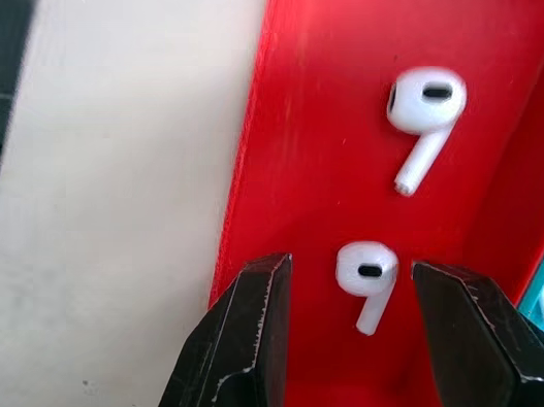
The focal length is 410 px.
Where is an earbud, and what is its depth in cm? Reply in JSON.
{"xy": [427, 95], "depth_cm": 9.5}
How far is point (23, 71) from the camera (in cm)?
9.5
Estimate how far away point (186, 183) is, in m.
0.108
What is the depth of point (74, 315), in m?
0.120
